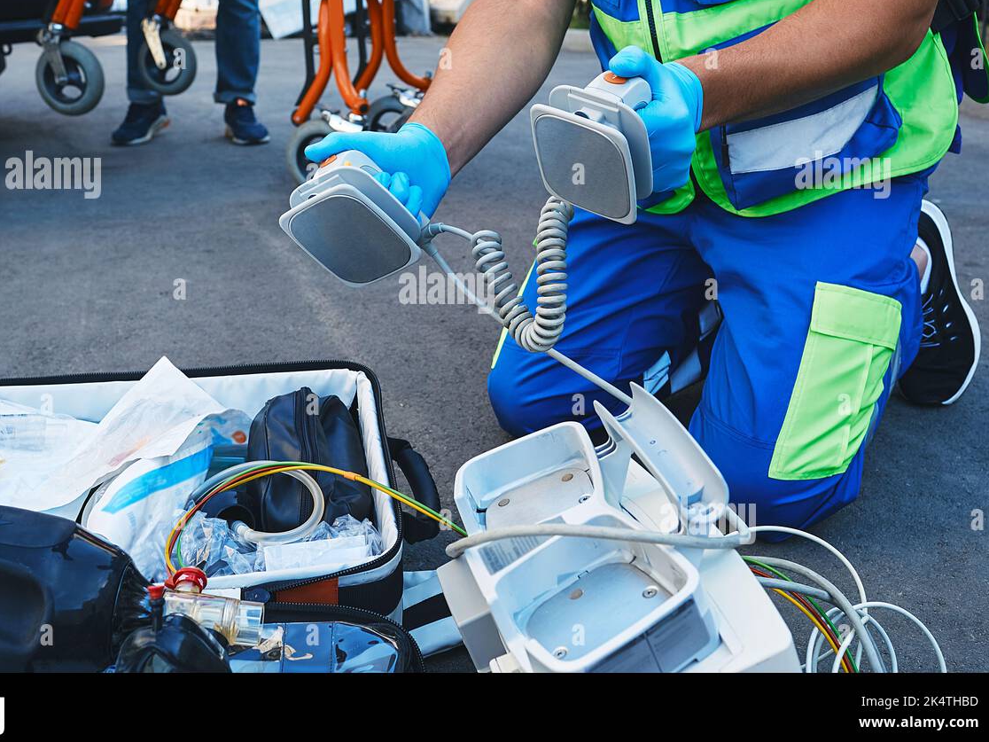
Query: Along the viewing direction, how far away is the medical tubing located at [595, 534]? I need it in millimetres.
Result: 1248 millimetres
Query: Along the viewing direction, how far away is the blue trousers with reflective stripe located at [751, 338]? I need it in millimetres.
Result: 1787 millimetres
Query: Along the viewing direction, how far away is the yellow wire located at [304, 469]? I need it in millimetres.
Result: 1510 millimetres
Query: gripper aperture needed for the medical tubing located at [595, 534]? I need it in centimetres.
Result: 1.1 centimetres
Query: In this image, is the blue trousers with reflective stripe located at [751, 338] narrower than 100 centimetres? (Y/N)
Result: Y
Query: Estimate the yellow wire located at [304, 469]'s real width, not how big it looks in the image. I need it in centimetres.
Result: 0.4 centimetres
